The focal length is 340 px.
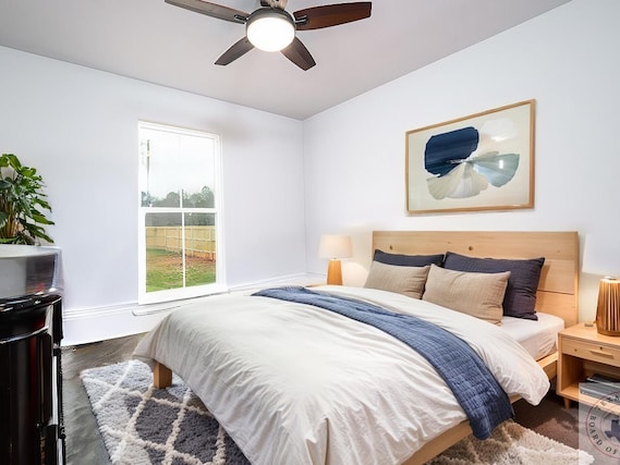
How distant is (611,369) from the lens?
212 centimetres

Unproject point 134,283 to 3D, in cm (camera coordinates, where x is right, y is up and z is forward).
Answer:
(-186, -54, 368)

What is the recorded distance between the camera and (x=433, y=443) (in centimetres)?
138

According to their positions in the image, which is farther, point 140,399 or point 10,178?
point 10,178

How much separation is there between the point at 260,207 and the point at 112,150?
5.81 feet

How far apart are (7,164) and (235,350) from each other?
2591 millimetres

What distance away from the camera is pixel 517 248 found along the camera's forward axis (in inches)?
102

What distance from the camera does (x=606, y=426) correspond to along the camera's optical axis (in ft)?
6.19

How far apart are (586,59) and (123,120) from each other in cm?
406

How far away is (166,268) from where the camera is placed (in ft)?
13.2

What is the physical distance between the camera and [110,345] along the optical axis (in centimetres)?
334

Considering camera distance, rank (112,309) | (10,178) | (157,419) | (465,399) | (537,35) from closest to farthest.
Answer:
(465,399) < (157,419) < (537,35) < (10,178) < (112,309)

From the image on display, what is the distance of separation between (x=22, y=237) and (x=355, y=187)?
320cm

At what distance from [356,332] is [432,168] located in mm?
2116

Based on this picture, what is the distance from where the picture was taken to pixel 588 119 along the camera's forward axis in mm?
2261

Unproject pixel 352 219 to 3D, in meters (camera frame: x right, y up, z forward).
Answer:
(0.53, 0.16, 4.18)

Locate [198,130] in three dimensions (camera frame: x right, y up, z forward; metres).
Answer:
(-1.31, 1.22, 4.09)

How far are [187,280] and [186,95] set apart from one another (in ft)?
7.13

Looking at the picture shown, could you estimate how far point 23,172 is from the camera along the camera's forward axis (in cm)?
277

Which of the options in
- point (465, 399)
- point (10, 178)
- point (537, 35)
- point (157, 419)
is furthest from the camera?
point (10, 178)

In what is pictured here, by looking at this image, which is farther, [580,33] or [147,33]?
[147,33]

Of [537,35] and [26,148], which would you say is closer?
[537,35]

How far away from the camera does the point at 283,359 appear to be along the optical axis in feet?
4.63
